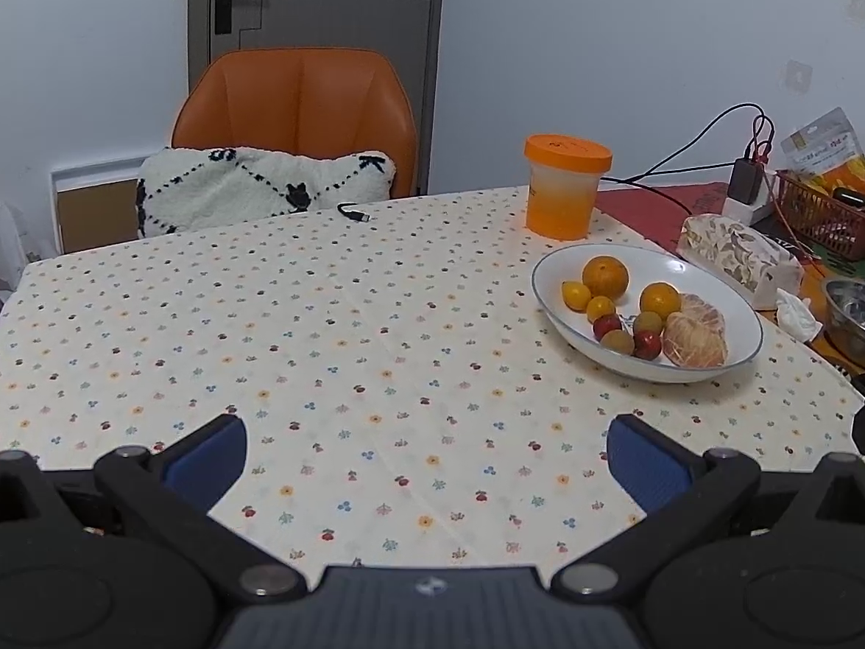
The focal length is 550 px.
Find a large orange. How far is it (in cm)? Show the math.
Position in the image: (604, 273)
Edge pixels: (583, 271), (628, 281)
Size in the image = √((628 - 583)² + (281 - 271)²) = 46 px
Actual size ≈ 4.2 cm
Distance from the camera = focal length × actual size / size in the image = 550 × 4.2 / 46 = 50.2 cm
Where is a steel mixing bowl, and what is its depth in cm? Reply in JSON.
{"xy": [854, 326], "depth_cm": 40.7}
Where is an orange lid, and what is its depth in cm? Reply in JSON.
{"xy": [572, 154], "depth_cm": 57.0}
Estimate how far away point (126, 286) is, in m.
0.459
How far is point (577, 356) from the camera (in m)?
0.419
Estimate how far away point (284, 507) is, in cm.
27.5
